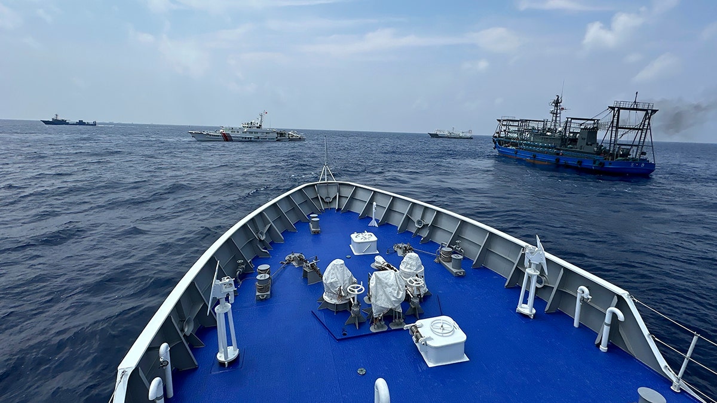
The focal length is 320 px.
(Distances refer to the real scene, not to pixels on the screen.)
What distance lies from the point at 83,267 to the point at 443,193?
32249 millimetres

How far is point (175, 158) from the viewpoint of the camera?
63.9 metres

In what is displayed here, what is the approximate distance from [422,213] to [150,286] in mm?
12965

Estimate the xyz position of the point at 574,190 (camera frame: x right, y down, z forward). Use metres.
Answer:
(29.15, -1.45, 42.59)

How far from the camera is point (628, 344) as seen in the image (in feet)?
21.2

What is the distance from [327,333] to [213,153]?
78.7 meters

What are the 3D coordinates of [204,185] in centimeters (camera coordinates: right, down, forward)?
(-1890, -197, 3862)

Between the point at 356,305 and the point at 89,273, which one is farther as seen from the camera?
the point at 89,273

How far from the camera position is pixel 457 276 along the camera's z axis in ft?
31.6

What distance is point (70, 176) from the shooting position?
131ft

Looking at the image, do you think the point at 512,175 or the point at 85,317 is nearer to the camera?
the point at 85,317

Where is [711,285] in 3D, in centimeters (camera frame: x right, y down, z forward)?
(1863, 444, 1664)

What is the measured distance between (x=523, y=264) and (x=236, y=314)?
7955mm

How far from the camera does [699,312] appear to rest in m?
14.2

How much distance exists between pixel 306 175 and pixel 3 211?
30.8 metres

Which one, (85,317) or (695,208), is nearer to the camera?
(85,317)

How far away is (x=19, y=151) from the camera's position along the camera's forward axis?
62906 mm

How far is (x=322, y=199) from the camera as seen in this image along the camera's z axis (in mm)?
17375

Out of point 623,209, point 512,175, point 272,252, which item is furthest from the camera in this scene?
point 512,175

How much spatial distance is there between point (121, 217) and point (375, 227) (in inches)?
891

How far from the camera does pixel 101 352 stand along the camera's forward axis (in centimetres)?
1082

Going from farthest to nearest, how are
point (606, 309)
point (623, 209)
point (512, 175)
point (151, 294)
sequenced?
point (512, 175) > point (623, 209) > point (151, 294) > point (606, 309)

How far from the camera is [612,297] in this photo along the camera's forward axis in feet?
22.3
